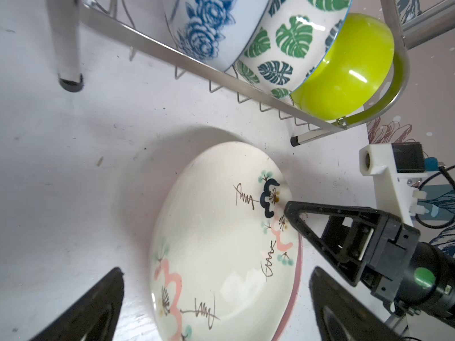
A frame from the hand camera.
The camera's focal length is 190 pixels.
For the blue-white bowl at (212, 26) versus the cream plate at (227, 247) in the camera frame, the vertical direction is up.
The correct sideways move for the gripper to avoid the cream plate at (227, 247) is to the left.
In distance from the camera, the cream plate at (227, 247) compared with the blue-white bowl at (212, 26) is farther.
